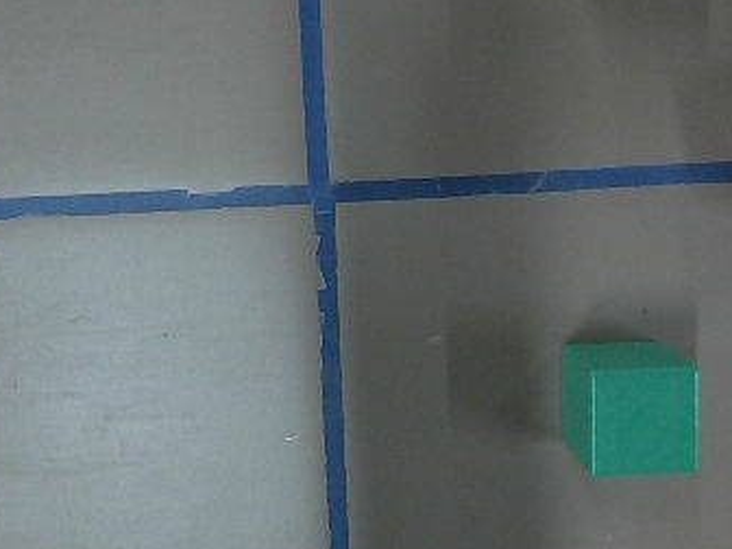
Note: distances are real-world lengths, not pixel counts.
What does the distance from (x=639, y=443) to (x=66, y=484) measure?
273 millimetres

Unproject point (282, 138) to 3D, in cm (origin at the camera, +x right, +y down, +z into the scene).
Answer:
(-4.0, -6.4, 47.2)

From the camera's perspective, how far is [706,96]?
483mm

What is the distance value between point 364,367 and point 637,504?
154mm

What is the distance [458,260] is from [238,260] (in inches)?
4.17

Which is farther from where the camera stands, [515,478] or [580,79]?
[515,478]

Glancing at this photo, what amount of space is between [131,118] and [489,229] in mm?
178

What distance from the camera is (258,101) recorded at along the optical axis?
46.8cm

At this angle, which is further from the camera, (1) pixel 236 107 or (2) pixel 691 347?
(2) pixel 691 347

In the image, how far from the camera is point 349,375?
495 mm

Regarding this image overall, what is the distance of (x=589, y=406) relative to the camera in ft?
1.517

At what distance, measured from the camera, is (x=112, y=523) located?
0.500 meters

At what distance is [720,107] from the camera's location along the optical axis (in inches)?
19.05

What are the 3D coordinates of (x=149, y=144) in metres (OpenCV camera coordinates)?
(-0.102, -0.061, 0.468)

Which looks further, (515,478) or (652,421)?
(515,478)

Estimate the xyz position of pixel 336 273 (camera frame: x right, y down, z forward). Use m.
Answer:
(-0.014, -0.001, 0.485)

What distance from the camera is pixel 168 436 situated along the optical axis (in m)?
0.494

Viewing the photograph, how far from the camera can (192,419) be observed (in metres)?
0.493

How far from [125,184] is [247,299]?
8.0cm

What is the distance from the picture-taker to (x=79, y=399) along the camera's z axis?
48.8 centimetres

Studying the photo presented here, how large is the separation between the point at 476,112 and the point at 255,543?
238 mm
